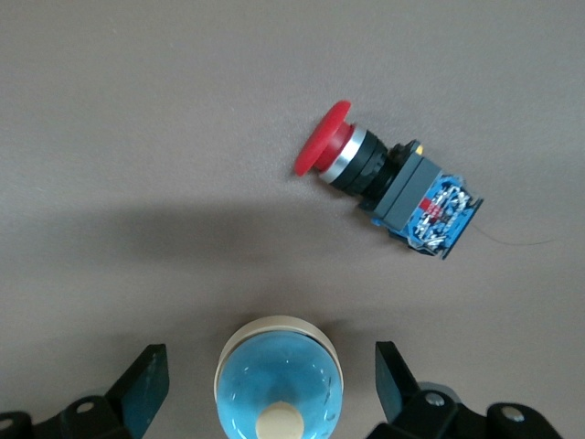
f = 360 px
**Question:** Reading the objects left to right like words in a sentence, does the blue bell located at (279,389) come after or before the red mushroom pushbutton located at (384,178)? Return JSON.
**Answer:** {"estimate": "before"}

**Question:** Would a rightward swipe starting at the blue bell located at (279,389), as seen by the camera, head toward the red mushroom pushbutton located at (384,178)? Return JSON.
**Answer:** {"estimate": "yes"}

